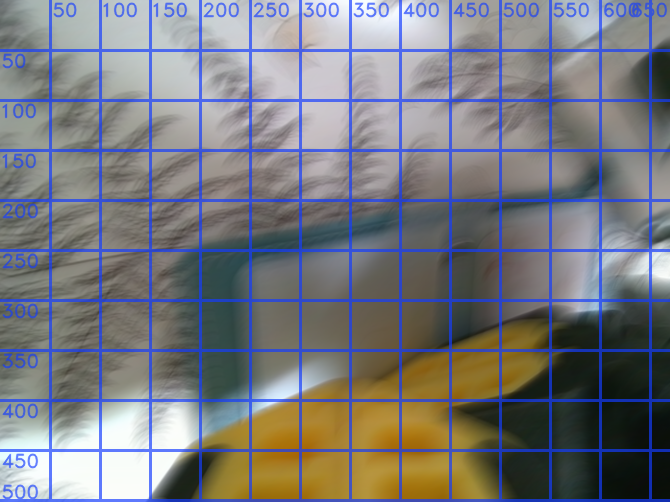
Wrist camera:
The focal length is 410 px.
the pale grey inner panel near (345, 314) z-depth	11.4cm
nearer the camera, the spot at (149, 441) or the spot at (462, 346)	The spot at (149, 441)
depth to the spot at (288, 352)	10.8cm
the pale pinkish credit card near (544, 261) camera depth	15.2cm
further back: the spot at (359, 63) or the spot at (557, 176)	The spot at (557, 176)
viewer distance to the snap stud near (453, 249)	12.9cm
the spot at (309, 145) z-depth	10.3cm
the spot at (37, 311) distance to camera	8.5cm
